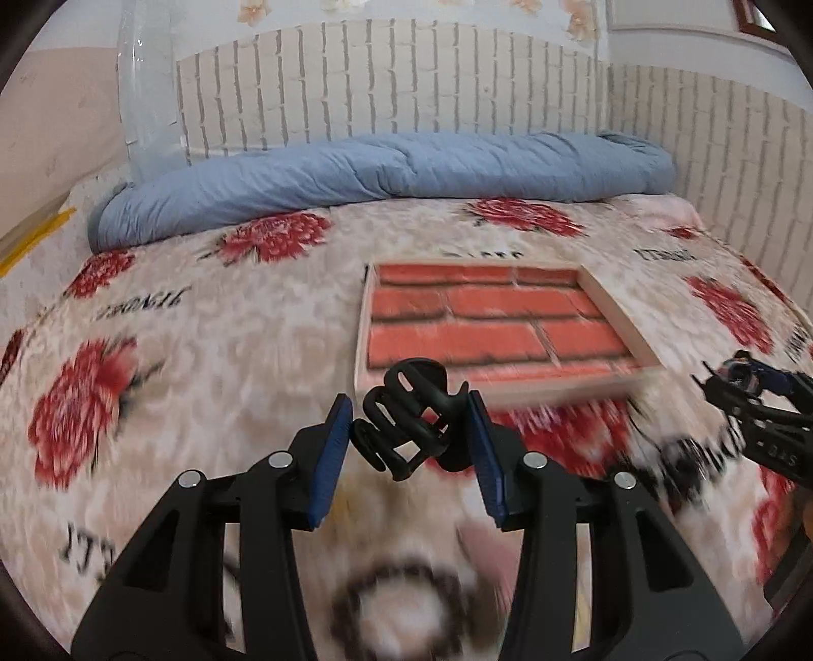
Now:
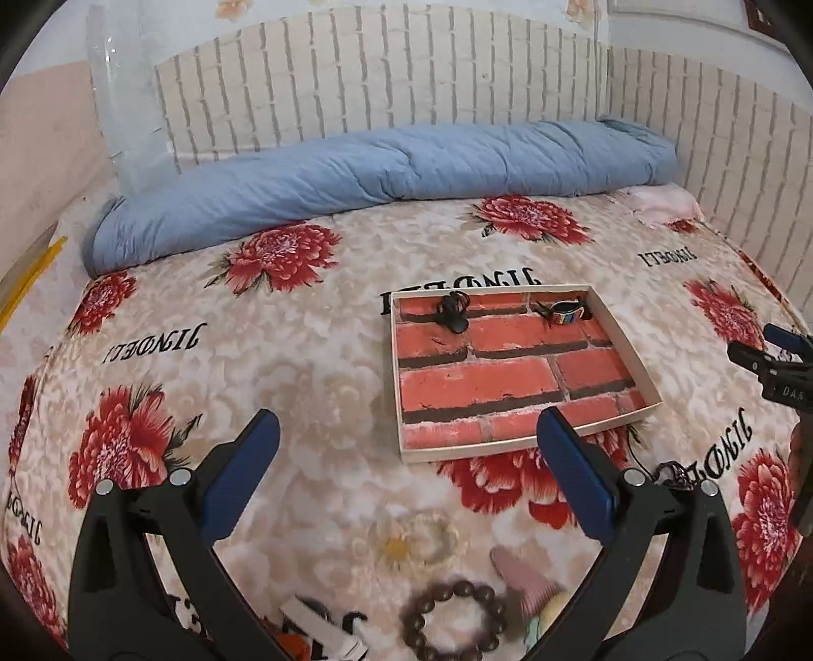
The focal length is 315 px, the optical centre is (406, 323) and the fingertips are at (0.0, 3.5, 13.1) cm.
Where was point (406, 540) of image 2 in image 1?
[347, 500]
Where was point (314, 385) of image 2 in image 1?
[281, 336]
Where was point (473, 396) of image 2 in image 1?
[449, 354]
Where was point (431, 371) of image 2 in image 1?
[404, 329]
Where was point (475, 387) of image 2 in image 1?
[452, 346]
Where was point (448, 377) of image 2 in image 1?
[422, 335]
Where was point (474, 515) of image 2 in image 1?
[437, 477]
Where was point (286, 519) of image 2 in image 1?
[221, 457]
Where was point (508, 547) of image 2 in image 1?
[479, 520]
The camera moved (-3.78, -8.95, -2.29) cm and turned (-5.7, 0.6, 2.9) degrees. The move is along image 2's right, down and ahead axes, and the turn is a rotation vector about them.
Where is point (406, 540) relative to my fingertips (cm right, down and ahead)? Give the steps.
Same point in image 1: (347, 500)
Lens distortion: too large to triangulate
Estimated depth ~ 24.4 cm
Right of the camera ~ 0.0 cm
Down from the camera ~ 20.3 cm
From the fingertips = (right, down, depth) - fingertips = (0.0, 20.3, 24.4) - (0.0, 3.5, 13.1) = (0.0, 16.8, 11.3) cm
Between the fingers? no
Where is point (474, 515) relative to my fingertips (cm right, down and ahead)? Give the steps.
Same point in image 1: (437, 477)
Lens distortion: too large to triangulate
Estimated depth ~ 25.8 cm
Right of the camera ~ 6.6 cm
Down from the camera ~ 18.5 cm
From the fingertips = (right, down, depth) - fingertips = (6.6, 18.5, 25.8) - (0.0, 3.5, 13.1) = (6.6, 15.0, 12.7) cm
Between the fingers? no
